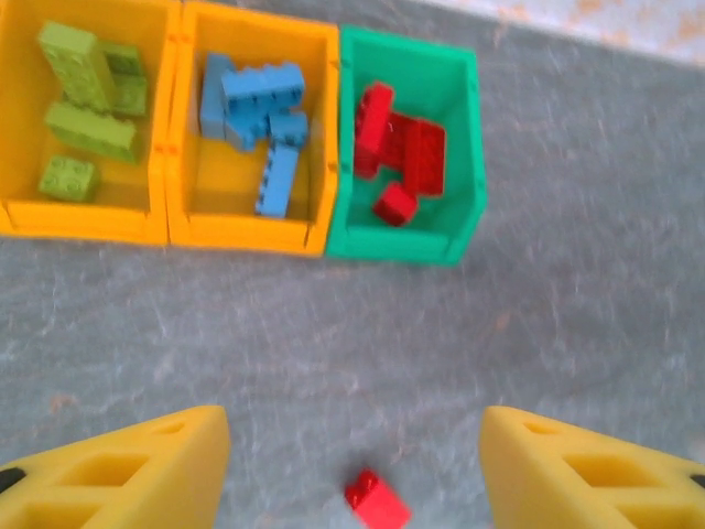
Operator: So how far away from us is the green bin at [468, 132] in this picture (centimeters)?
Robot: 36.2 cm or so.
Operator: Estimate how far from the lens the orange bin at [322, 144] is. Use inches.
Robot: Maybe 13.4 in.
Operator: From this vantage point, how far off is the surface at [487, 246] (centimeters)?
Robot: That's 43.0 cm.
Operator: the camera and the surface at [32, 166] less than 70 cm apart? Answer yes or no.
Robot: yes
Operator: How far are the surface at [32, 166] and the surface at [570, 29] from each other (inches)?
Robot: I get 23.1 in.
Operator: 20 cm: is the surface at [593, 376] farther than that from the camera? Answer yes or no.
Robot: yes
